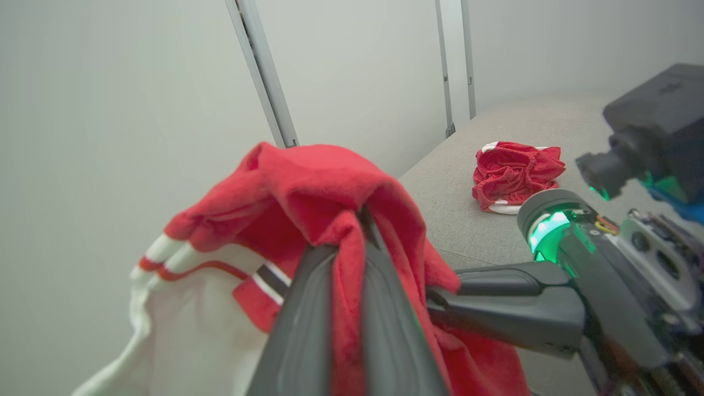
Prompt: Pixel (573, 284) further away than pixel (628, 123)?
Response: Yes.

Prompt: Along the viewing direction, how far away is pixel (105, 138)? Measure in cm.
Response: About 46.0 cm.

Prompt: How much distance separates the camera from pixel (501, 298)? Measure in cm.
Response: About 11.0 cm.

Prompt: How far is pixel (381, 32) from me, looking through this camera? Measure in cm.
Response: About 101.2 cm.

